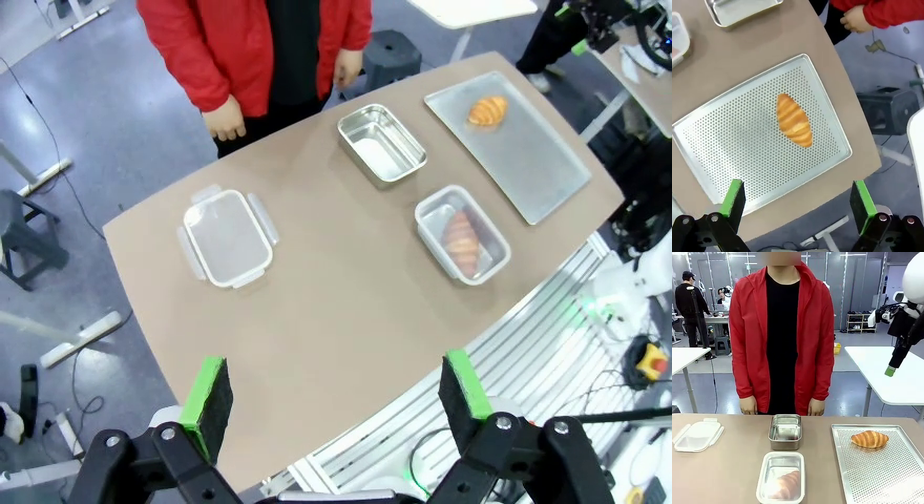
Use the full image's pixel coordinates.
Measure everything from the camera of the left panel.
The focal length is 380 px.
Not the length, the width: how wide is the empty steel pan at (x=381, y=141)?
181 millimetres.
distance camera the brown table at (x=315, y=315)
684 millimetres.
Compare the depth of the person at (x=253, y=41) and the perforated tray at (x=536, y=173). Which is farther?
The perforated tray.
